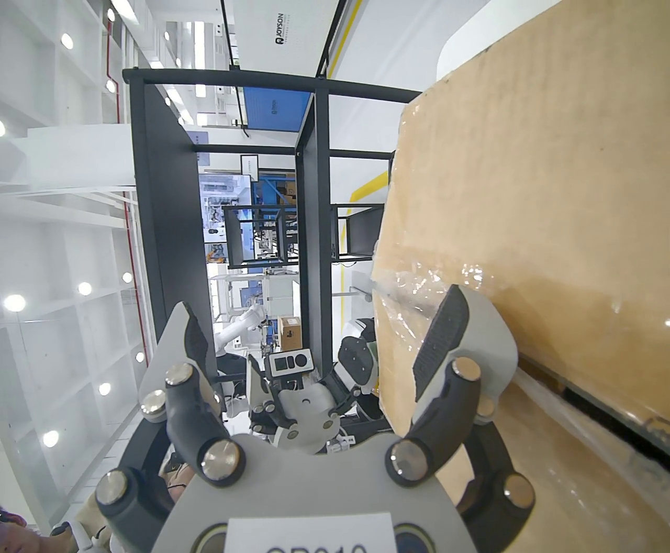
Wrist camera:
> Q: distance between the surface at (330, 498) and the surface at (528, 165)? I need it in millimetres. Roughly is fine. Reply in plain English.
Around 115 mm, point to point.
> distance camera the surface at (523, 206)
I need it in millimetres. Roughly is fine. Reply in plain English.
84 mm or so.
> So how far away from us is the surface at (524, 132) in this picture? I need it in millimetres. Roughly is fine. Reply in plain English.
82 mm, roughly.
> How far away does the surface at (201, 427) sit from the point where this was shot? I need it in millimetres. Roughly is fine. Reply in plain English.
Somewhere near 65 mm.
